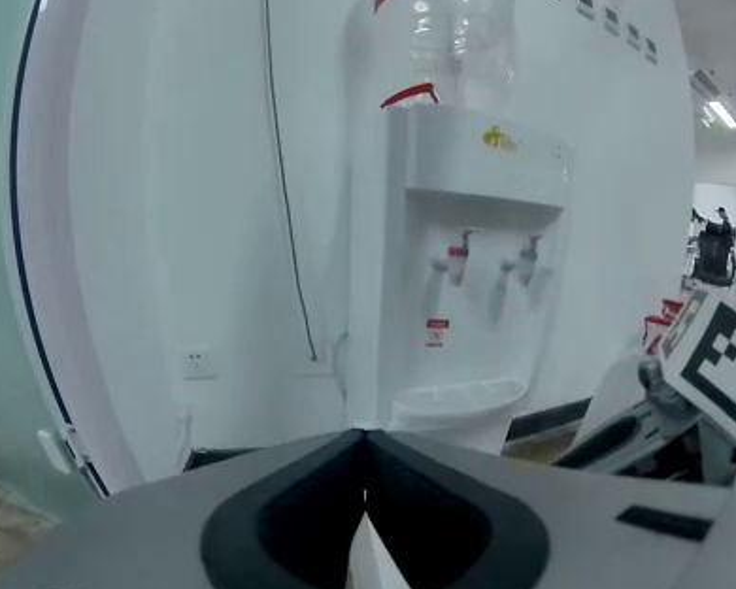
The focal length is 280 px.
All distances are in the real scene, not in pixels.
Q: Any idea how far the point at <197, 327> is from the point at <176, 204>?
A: 273mm
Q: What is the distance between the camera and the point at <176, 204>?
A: 500mm
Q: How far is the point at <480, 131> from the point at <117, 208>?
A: 601mm
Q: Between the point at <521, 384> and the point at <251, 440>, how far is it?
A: 671mm
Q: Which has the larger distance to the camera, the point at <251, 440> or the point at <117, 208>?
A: the point at <251, 440>
